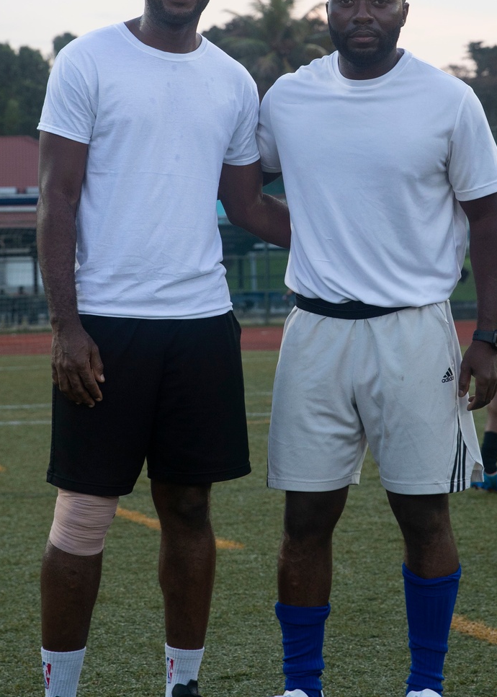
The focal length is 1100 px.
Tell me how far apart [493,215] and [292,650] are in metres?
1.29

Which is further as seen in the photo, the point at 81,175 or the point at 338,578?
the point at 338,578

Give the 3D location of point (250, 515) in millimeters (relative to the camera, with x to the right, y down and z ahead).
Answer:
(10, 861, 5757)

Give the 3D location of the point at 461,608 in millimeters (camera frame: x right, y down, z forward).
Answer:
(777, 948, 4055)

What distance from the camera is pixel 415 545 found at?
2.99m

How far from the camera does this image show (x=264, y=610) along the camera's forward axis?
13.4 ft

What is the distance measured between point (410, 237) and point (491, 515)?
3086 mm

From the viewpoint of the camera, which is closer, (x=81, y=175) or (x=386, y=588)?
(x=81, y=175)

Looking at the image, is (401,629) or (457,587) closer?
(457,587)

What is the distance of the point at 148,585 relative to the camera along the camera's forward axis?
4.47 metres

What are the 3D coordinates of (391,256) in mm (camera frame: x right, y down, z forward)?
(378, -242, 2905)

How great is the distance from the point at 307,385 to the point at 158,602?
1.60 metres

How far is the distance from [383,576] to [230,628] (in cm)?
87

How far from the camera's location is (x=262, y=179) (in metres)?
3.17

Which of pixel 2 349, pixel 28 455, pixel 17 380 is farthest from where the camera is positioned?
pixel 2 349

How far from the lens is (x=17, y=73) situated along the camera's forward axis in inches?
2932

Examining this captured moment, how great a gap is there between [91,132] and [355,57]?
71 centimetres

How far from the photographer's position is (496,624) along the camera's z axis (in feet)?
12.7

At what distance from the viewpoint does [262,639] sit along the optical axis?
3.75m

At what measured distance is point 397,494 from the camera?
117 inches

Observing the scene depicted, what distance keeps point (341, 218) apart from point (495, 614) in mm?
1804

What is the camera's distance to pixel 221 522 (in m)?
5.60

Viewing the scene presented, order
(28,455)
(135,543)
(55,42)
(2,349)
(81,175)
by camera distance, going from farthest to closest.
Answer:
(55,42)
(2,349)
(28,455)
(135,543)
(81,175)
